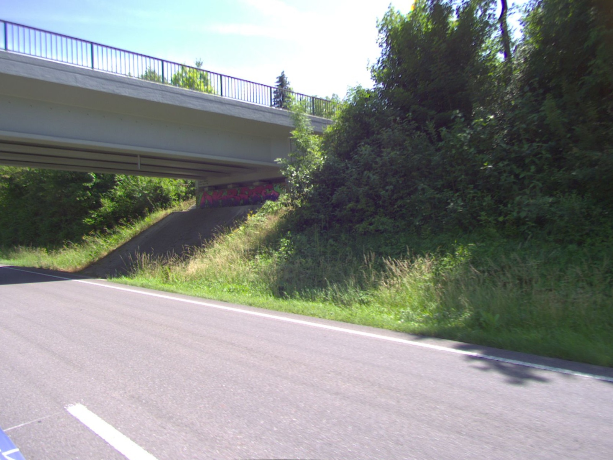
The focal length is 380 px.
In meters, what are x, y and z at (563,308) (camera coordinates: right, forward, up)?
(3.88, 6.06, -1.16)

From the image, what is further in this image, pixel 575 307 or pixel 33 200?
pixel 33 200

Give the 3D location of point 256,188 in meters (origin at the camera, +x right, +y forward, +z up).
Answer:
(-2.78, 20.90, 2.25)

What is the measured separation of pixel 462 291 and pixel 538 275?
182cm

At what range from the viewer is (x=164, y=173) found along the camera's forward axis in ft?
66.9

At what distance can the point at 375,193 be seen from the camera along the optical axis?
12.1 m

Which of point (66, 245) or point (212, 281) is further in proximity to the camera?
point (66, 245)

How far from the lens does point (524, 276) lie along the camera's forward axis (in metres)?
8.66

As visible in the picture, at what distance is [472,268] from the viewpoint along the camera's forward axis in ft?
29.2

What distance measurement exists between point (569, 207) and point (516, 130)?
3.24 meters

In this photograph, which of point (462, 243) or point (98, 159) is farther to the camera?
point (98, 159)

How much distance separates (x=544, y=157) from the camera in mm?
9730

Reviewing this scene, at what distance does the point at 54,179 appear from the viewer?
28616 millimetres

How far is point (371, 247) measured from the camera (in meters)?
11.1

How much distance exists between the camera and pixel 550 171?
9626 millimetres

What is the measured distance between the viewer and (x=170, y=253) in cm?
1840

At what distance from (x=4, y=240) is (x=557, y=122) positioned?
45.2m

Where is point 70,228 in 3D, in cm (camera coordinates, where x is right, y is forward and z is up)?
(-1777, 2768, 12)

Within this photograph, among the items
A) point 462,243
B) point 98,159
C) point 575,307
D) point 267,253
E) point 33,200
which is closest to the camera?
point 575,307

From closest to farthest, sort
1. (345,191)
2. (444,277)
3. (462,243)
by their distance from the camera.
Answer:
1. (444,277)
2. (462,243)
3. (345,191)

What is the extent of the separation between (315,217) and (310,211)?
34cm

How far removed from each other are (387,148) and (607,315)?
8.85m

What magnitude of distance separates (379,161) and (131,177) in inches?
786
